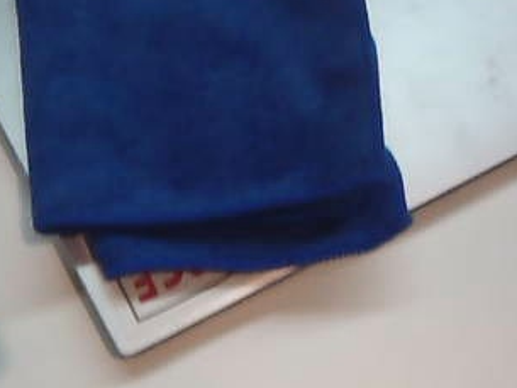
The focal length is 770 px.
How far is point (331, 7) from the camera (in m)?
0.32
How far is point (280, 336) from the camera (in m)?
0.34
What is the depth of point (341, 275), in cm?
34.3
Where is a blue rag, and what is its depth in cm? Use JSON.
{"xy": [199, 68], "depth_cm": 32.3}
